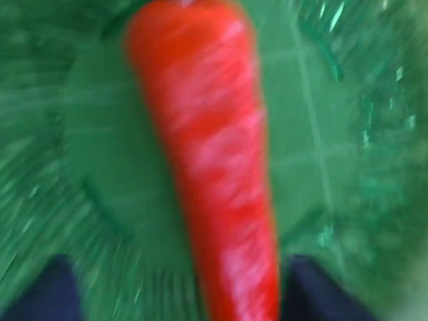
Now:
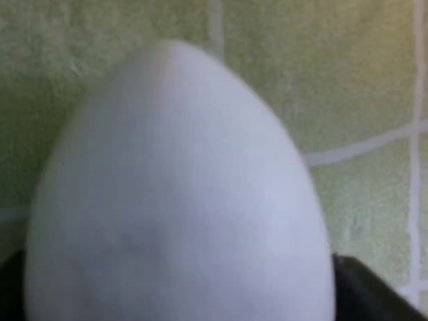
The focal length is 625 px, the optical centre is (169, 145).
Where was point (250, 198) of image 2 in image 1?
out of view
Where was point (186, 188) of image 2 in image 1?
out of view
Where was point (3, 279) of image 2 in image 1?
on the gripper
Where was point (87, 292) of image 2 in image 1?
out of view
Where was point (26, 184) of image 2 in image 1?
out of view
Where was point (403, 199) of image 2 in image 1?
out of view
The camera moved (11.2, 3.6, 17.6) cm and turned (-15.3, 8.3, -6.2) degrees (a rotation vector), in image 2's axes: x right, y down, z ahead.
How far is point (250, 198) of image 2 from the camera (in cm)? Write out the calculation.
Same point in image 1: out of view, so can't triangulate
Estimated depth ≈ 8.7 cm
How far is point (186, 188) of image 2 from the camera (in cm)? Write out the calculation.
Same point in image 1: out of view, so can't triangulate
Estimated depth ≈ 8.5 cm
